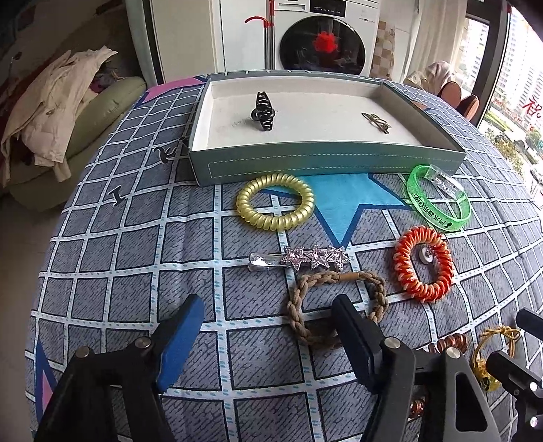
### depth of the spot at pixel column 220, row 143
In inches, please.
About 8.5 in.

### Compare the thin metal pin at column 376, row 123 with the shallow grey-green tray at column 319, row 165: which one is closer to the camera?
The shallow grey-green tray.

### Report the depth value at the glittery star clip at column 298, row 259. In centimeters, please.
About 13.1 cm.

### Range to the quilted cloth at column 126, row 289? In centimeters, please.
About 12.6 cm.

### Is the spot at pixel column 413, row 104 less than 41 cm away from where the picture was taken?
Yes.

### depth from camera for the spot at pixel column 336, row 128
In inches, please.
About 9.4 in.

